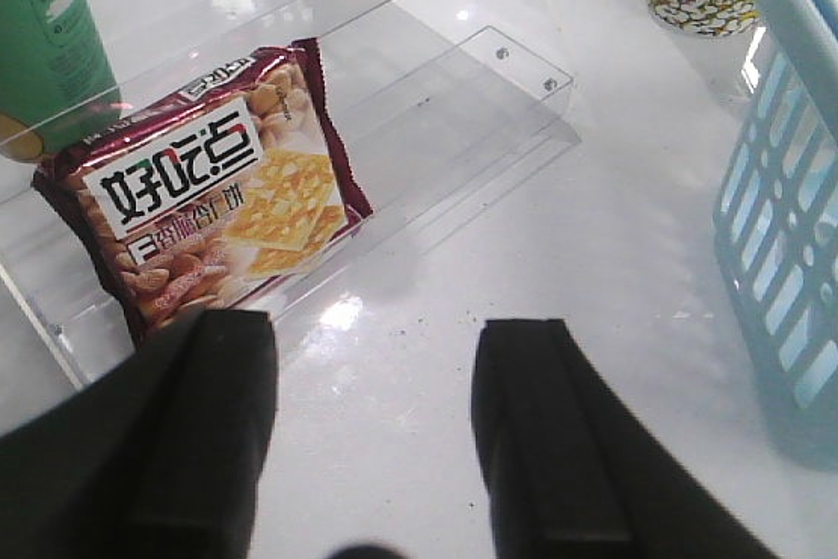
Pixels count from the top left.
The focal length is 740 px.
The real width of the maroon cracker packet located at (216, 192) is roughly 13.8 cm.
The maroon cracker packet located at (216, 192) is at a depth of 35.5 cm.
